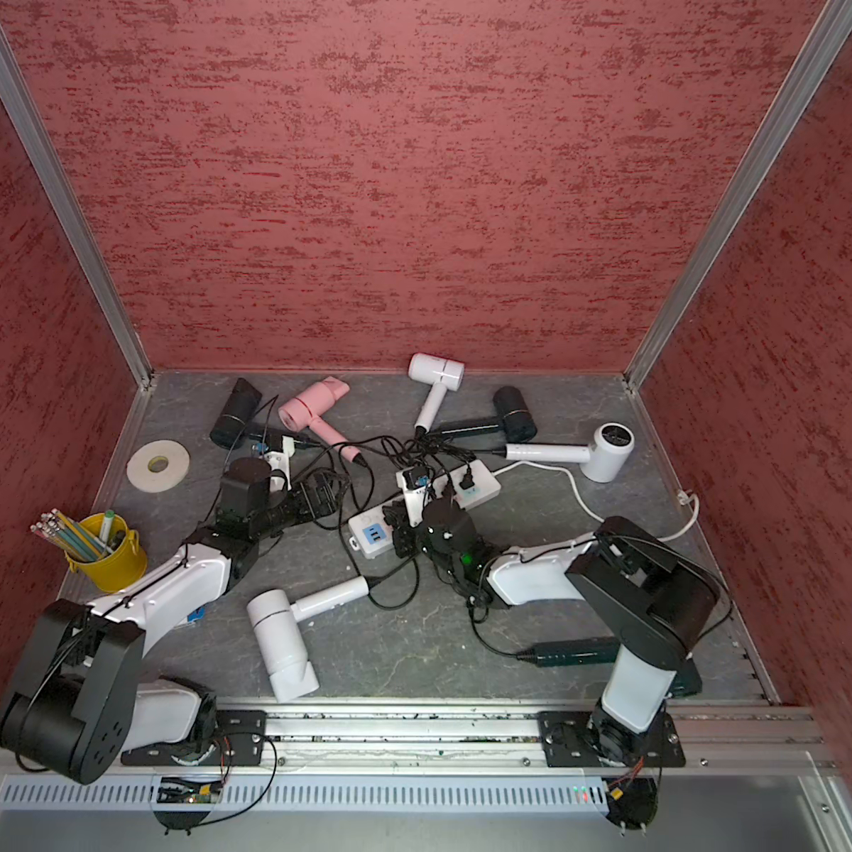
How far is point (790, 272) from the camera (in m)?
0.818
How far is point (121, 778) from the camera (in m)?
0.724
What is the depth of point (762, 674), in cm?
86.7
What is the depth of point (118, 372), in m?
1.166
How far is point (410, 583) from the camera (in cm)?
90.8
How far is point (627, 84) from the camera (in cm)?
78.8
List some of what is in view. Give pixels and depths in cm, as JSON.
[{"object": "white round hair dryer", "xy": [606, 453], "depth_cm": 98.2}, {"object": "dark green hair dryer back", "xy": [513, 419], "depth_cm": 108.5}, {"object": "pink hair dryer", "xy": [306, 409], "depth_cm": 108.7}, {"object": "white square hair dryer", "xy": [443, 375], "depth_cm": 115.5}, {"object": "white tape roll", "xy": [179, 461], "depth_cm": 106.4}]
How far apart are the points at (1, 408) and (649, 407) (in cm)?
131.0
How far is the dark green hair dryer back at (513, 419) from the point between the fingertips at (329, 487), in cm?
44.4
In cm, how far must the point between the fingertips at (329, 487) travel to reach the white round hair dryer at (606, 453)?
53.4
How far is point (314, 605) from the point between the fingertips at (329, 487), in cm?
19.3
